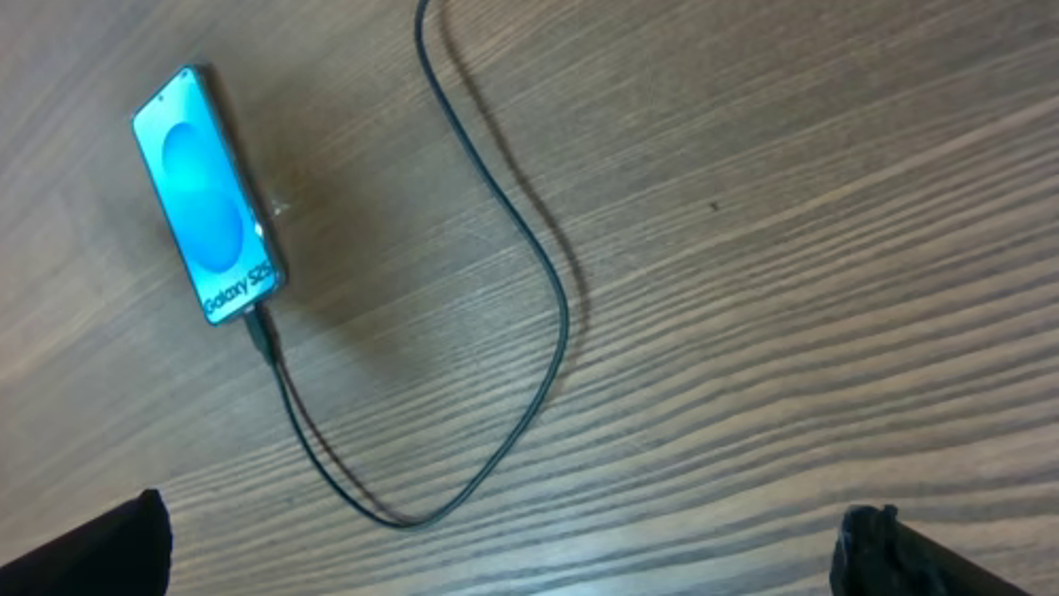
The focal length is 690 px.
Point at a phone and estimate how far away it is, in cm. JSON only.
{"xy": [228, 256], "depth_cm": 40.5}
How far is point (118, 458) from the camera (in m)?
0.486
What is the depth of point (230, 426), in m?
0.430
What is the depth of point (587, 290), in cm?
31.6
